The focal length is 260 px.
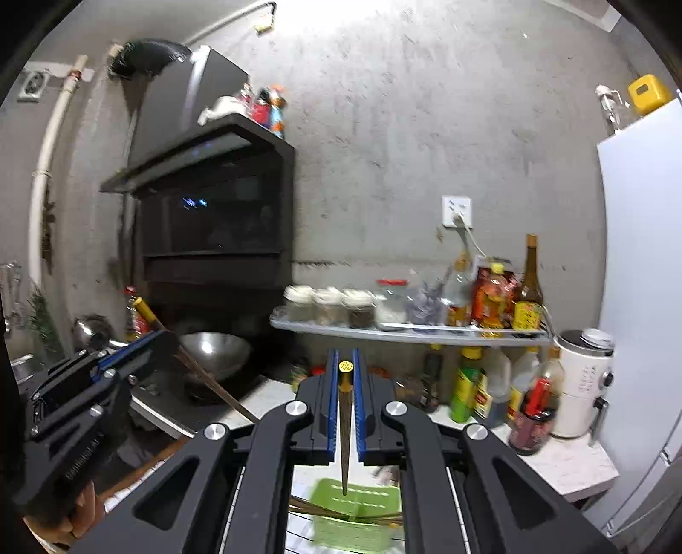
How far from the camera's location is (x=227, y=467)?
5.9 cm

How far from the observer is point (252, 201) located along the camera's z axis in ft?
2.63

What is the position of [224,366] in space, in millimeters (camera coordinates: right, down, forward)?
(-388, 244, 769)

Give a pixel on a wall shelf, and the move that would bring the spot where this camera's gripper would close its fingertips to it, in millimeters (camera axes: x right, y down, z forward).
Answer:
(405, 330), offset (160, 67, 545)

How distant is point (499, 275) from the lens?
59.2cm

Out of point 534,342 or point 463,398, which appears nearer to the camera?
point 534,342

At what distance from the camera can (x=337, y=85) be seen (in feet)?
2.33

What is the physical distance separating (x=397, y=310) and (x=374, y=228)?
0.26 meters

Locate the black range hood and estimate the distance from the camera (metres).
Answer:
(213, 205), 0.855 metres

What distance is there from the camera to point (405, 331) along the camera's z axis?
671 mm

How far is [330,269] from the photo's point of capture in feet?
2.72

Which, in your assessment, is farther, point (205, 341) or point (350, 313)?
point (205, 341)

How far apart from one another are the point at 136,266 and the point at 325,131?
1258 millimetres

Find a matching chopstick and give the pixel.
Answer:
(344,409)

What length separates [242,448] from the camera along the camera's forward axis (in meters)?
0.07

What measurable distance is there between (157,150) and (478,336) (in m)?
1.06

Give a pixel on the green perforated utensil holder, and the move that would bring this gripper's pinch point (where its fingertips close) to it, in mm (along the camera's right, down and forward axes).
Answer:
(354, 511), offset (15, 317, 183)

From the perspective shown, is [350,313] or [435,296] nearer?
[435,296]

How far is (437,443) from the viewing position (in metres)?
0.06

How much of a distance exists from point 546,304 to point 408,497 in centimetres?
84.7

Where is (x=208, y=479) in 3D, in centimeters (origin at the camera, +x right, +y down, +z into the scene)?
(-3.5, 4.8, 4.8)
